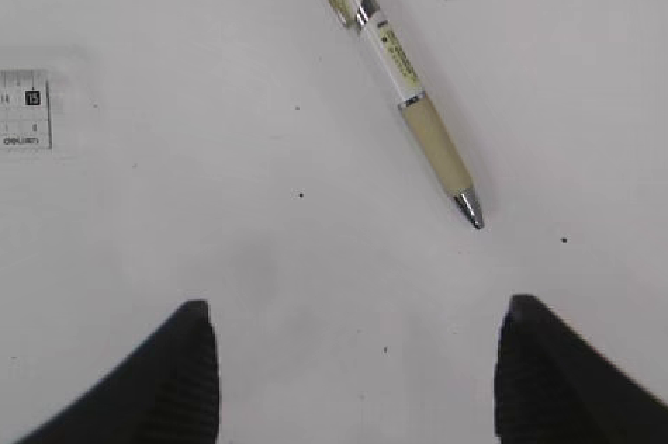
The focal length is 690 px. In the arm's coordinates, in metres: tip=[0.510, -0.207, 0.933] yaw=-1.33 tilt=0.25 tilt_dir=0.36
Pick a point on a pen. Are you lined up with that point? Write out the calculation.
Pen: pixel (381, 44)
Going straight down, the gripper lands at: (358, 173)
Offset right in the picture ≈ 0.009 m
Offset up in the picture ≈ 0.048 m
Picture right, in the arm's axes = (cos(yaw), sin(yaw)) = (cos(-1.33), sin(-1.33)) = (0.238, -0.971)
Picture up, in the arm's axes = (-sin(yaw), cos(yaw)) = (0.971, 0.238)
Move = offset right × picture right + offset up × picture up = 0.009 × (0.238, -0.971) + 0.048 × (0.971, 0.238) = (0.049, 0.003) m
Goal = tip + move = (0.510, -0.207) + (0.049, 0.003) = (0.559, -0.204) m
Distance to move = √(0.049² + 0.003²) = 0.049 m
Lined up (within 0.02 m)? 0.049 ≥ 0.02, so no
